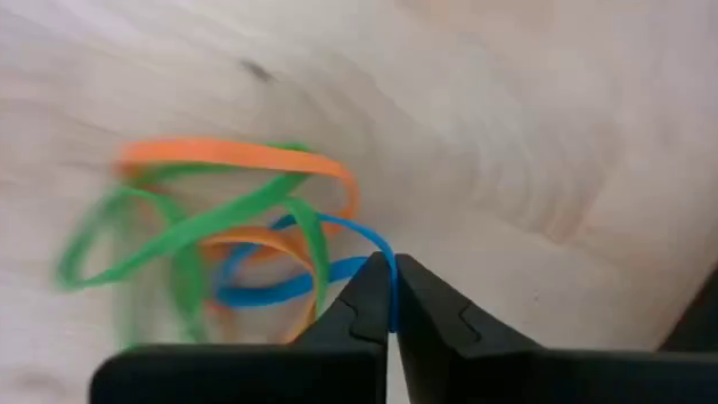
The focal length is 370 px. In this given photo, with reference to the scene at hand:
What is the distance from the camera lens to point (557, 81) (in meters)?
0.123

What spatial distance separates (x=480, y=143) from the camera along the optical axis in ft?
0.412

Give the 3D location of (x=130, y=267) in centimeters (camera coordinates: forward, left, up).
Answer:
(12.3, 7.6, -2.2)

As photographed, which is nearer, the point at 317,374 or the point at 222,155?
the point at 317,374

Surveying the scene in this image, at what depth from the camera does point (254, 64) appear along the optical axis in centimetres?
11.2

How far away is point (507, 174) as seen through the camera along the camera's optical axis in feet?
0.425

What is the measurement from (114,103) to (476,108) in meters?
0.113

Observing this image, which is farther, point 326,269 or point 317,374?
point 326,269

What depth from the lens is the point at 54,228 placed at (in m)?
0.118

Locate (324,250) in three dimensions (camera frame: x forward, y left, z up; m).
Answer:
(0.126, 0.012, -0.016)

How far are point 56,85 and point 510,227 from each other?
0.499 feet

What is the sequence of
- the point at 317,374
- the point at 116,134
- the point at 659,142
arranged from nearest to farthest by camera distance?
the point at 317,374
the point at 116,134
the point at 659,142

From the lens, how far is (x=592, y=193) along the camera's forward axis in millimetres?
135

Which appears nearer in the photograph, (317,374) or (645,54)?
(317,374)

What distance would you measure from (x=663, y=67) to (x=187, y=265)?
0.175m

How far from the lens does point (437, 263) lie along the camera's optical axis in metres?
0.136

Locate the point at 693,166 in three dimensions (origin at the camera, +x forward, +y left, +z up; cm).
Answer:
(13.6, -12.4, 1.3)

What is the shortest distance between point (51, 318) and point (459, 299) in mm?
136

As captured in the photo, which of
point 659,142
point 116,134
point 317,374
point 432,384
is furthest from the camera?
point 659,142

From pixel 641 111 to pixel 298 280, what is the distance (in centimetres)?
13.4

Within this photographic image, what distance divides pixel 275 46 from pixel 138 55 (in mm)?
40

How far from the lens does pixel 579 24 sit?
0.390 feet

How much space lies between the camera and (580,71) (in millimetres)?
123
